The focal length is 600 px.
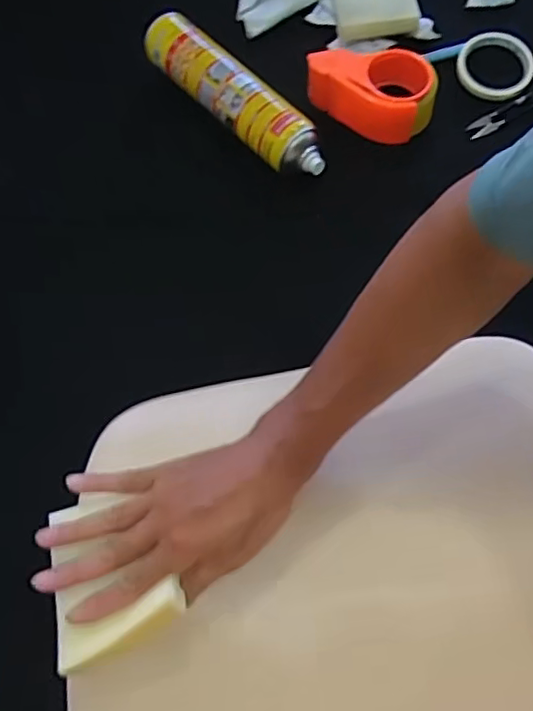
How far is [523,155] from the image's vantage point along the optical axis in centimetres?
32.7

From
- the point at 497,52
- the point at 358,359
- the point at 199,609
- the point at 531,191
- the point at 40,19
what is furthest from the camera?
the point at 40,19

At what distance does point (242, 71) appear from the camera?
2.206ft

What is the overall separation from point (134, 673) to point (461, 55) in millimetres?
742

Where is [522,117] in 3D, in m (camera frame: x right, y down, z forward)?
(0.308, -0.286, 0.672)

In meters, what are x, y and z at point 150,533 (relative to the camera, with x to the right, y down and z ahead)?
(-0.080, 0.127, 0.446)

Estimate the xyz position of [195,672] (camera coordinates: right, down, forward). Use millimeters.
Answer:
(-49, 236, 464)

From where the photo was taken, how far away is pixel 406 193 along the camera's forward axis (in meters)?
0.690

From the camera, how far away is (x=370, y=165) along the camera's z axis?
67.2cm

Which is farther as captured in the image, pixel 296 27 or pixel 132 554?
pixel 296 27

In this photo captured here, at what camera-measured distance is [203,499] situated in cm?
44.2

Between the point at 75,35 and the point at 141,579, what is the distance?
73.8cm

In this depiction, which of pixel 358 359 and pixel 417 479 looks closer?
pixel 358 359

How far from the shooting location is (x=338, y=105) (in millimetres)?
680

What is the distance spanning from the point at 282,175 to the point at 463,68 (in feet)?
0.910

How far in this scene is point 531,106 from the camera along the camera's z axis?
0.674m

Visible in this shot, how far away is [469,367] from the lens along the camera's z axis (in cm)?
52.4

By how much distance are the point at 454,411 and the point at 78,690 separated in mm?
353

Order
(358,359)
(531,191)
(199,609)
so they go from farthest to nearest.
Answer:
(199,609)
(358,359)
(531,191)

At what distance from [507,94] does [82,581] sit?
2.212ft

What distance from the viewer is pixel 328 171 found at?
66.2 centimetres

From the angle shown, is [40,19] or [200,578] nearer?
[200,578]

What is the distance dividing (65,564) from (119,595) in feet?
0.151
